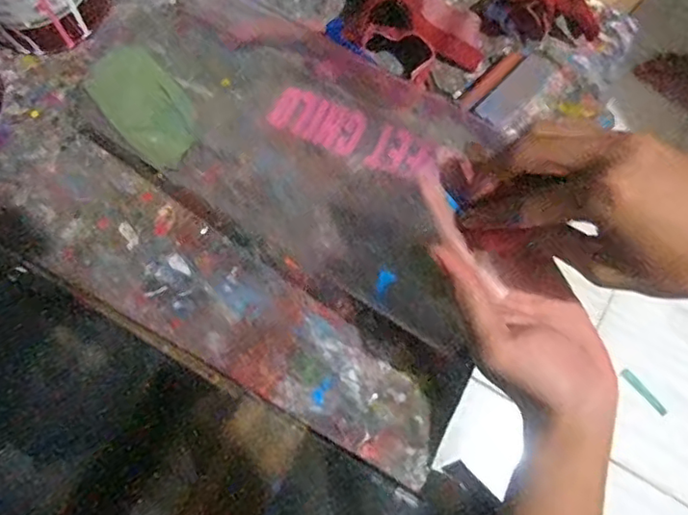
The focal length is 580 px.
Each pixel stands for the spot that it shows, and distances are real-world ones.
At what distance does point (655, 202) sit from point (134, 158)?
36.0 centimetres

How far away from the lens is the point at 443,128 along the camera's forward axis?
45.9 centimetres

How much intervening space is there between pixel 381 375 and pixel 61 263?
0.251 metres

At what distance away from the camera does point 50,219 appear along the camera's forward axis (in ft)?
1.430

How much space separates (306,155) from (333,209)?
0.164ft

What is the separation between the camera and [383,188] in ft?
1.453

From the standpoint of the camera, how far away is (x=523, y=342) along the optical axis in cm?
31.7

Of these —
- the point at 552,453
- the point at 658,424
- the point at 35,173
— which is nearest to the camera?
the point at 552,453

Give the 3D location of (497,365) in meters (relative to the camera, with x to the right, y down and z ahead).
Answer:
(0.079, 0.055, 0.313)

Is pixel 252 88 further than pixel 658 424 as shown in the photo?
No

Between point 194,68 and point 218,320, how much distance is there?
0.687 feet

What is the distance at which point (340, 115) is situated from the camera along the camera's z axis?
45.6 centimetres

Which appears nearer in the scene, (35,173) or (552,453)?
(552,453)

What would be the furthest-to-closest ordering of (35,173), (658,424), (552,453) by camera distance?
(658,424)
(35,173)
(552,453)

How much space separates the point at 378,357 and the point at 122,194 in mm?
231

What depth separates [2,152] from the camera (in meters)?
0.447

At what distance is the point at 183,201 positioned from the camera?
44.2 centimetres

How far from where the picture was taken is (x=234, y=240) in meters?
0.436

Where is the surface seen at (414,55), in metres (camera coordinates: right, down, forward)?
(0.060, -0.172, 0.479)

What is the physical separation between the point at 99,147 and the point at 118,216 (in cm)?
6.0

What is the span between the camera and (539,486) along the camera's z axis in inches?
12.73

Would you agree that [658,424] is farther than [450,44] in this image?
Yes

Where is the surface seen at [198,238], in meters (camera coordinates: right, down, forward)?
(-0.111, -0.015, 0.436)
